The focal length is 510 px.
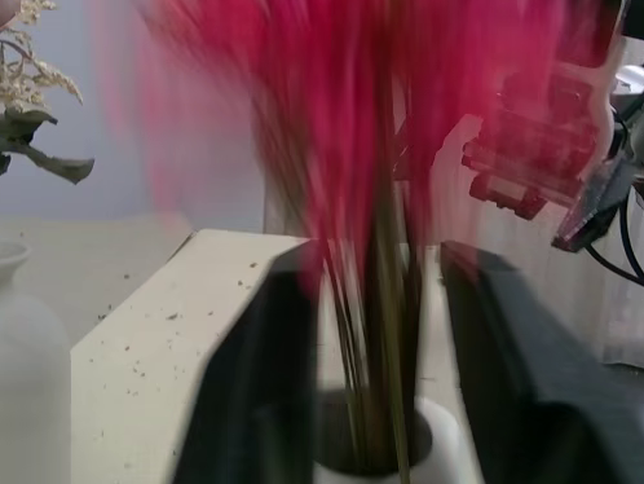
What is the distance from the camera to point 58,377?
0.22 meters

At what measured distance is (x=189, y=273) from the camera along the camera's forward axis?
605 millimetres

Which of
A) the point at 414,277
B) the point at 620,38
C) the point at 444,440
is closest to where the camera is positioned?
the point at 414,277

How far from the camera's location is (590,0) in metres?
0.21

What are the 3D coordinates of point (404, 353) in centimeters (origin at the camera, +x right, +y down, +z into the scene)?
(1.5, 2.0, 9.3)

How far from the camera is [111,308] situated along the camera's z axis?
0.50 meters

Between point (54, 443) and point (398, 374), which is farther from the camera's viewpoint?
point (54, 443)

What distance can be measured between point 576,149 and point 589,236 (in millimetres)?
78

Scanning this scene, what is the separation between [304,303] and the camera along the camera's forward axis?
0.266 ft

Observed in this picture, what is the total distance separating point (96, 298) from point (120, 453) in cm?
24.7

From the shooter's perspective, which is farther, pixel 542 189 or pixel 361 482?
pixel 542 189

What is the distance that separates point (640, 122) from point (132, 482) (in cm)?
36.7

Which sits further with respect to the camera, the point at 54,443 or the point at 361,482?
the point at 54,443

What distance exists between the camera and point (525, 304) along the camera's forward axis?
77 mm

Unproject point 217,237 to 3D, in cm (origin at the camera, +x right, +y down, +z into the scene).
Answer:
(-15.1, -0.7, 74.4)

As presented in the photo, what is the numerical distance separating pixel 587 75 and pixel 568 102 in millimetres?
15

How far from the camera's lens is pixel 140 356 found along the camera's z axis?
0.42m

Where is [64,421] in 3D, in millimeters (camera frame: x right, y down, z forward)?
(-116, 81, 232)

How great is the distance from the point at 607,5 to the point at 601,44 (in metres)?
0.02

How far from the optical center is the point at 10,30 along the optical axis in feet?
0.75

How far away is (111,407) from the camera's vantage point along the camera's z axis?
0.35m

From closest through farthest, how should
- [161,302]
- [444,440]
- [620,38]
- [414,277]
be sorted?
[414,277], [444,440], [620,38], [161,302]

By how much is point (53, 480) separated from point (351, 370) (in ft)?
0.65
